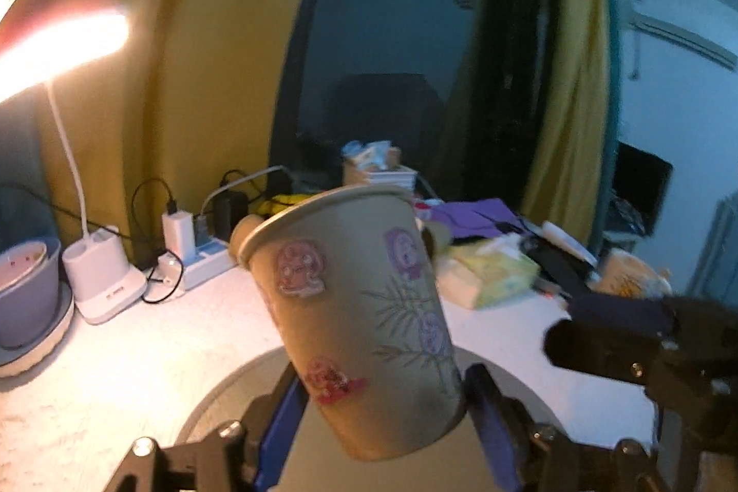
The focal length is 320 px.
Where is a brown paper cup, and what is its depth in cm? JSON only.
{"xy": [342, 272], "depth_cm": 8.5}
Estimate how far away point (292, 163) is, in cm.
53.9
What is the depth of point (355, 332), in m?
0.086
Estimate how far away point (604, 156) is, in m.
0.912
